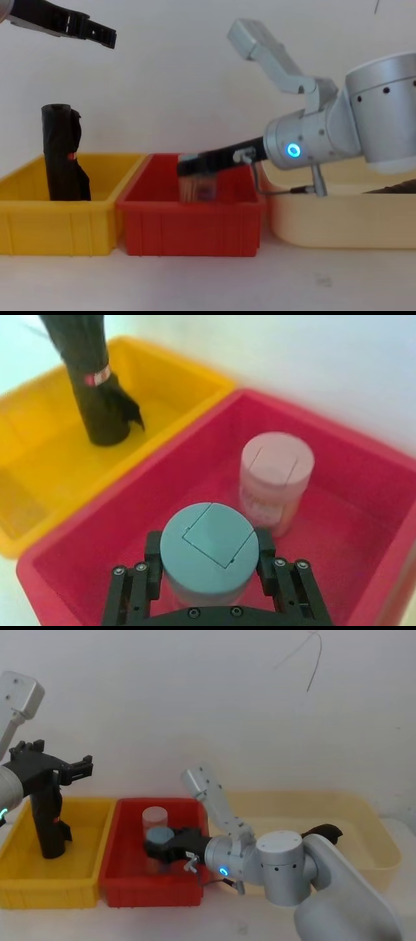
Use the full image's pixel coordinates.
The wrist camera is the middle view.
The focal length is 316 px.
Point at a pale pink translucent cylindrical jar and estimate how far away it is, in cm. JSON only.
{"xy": [277, 481], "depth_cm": 20.7}
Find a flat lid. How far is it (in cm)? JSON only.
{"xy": [206, 550], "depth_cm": 14.6}
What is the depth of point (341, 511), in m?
0.275
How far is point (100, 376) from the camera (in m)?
0.284
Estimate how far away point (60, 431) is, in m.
0.364
